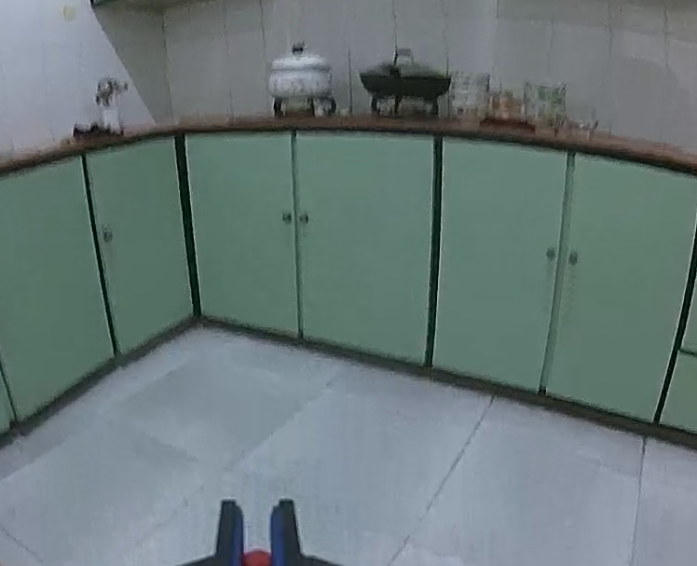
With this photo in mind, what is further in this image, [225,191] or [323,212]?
[225,191]

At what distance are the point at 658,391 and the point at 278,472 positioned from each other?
3.524 feet

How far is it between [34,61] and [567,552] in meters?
2.357

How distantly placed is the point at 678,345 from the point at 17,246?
5.975 ft

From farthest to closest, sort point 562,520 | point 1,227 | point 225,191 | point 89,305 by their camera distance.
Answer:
point 225,191 > point 89,305 > point 1,227 > point 562,520

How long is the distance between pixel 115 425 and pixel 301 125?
3.482 ft

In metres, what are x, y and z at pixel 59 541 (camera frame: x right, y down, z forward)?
(-0.634, 0.561, 1.052)

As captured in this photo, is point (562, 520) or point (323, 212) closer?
point (562, 520)

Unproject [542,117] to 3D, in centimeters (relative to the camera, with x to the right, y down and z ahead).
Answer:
(54.4, -46.6, 148.2)

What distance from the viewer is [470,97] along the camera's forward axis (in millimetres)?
1568

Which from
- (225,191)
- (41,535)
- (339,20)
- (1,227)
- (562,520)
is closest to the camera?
(41,535)

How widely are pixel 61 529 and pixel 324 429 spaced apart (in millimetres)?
741

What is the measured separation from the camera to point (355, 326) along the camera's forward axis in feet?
6.101

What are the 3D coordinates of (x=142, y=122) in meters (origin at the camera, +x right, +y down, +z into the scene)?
(-0.904, -0.758, 2.422)

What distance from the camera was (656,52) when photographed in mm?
1608

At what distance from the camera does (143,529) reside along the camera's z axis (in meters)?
1.120

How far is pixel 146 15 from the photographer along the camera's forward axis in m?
2.338

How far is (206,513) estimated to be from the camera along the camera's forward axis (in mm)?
1187

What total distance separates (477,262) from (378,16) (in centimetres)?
106.9

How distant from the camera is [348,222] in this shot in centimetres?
175.0

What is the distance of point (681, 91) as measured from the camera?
160.7 centimetres

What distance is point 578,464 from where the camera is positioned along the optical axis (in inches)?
54.05
